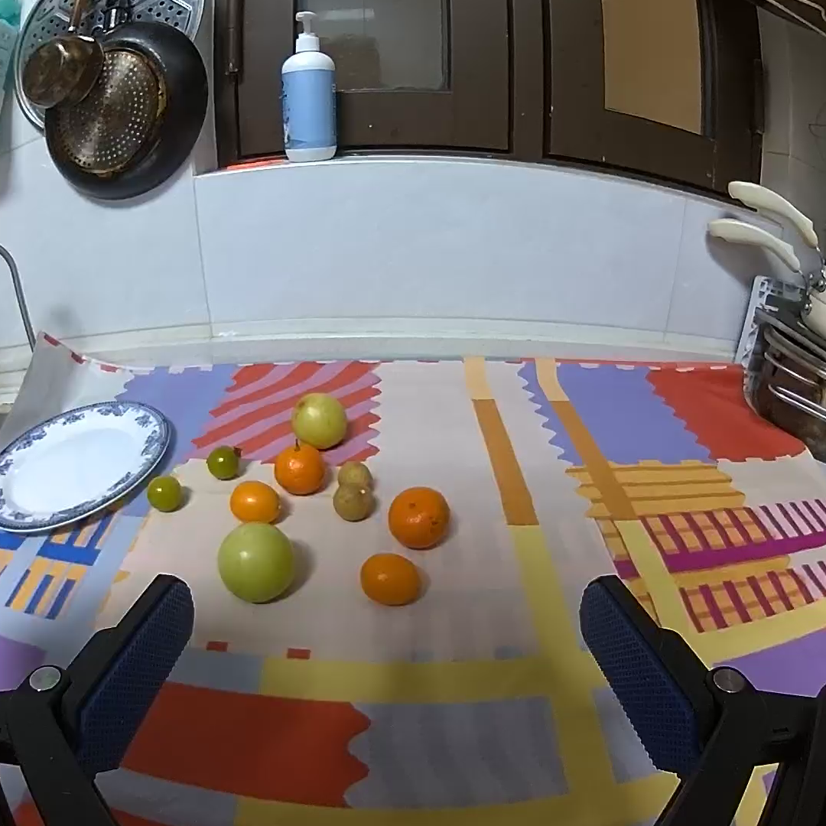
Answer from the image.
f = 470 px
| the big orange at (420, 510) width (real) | 4 cm |
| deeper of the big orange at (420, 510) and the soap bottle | the soap bottle |
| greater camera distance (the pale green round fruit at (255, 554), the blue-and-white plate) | the blue-and-white plate |
